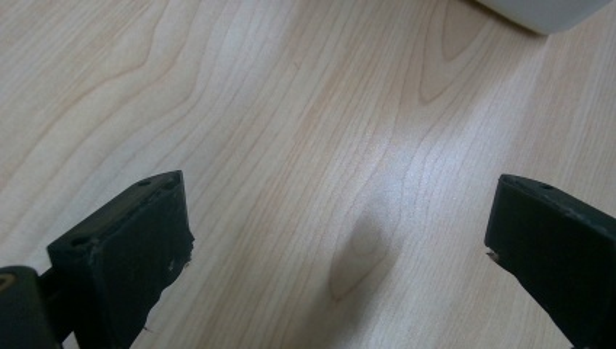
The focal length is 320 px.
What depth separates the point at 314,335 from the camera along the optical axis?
0.391 feet

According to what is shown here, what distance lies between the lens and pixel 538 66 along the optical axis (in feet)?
0.539

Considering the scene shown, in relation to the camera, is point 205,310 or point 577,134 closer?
point 205,310

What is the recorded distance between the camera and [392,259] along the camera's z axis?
5.10 inches

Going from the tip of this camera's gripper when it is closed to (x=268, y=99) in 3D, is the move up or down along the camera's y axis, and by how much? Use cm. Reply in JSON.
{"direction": "up", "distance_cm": 4.0}

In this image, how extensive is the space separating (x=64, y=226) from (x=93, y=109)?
48 mm

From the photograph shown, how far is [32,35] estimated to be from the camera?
0.135 m

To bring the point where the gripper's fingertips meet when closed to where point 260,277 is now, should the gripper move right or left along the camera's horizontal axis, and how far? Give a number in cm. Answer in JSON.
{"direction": "left", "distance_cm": 2.8}

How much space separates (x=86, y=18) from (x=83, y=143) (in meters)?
0.059

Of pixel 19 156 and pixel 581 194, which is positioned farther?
pixel 581 194

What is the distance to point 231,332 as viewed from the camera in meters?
0.116

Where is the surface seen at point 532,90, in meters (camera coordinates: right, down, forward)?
(0.116, -0.043, 0.160)

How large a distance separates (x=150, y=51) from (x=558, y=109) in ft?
0.659

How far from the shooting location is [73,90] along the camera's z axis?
0.432ft

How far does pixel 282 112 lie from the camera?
0.140 meters

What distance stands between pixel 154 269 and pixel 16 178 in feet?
0.304

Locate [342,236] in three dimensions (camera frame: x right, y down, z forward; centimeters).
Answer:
(1.5, 2.6, 12.9)

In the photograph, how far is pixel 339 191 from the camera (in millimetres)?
134

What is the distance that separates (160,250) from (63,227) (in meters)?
0.072

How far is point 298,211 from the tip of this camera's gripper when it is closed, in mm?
24

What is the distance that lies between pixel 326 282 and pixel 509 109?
4.87 inches

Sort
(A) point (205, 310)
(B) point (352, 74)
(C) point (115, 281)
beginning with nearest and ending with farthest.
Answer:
(C) point (115, 281) → (A) point (205, 310) → (B) point (352, 74)

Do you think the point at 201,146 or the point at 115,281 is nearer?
the point at 115,281

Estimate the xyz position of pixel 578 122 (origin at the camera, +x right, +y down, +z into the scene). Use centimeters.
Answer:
(13.9, -2.6, 15.9)

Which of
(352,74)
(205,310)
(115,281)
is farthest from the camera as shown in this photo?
(352,74)

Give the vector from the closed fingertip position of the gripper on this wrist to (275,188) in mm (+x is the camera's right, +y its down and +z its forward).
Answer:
(-24, -1, 18)

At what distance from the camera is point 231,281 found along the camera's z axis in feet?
0.394
